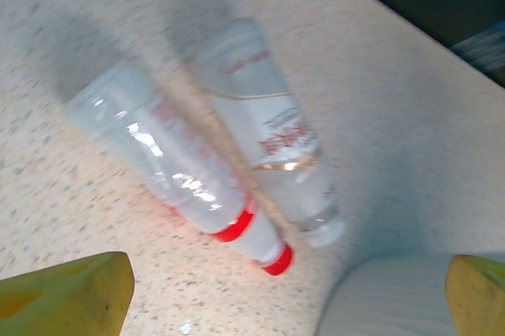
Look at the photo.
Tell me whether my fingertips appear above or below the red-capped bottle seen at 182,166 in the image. below
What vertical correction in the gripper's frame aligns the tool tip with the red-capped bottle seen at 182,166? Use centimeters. 4.2 centimeters down
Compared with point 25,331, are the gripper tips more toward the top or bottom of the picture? top
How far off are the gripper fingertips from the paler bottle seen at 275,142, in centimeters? 17.8 centimeters
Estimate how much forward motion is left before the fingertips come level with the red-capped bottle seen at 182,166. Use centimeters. 12.8 centimeters
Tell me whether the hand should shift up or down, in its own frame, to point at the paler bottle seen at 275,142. down
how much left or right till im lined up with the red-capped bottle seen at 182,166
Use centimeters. 7.0 centimeters left
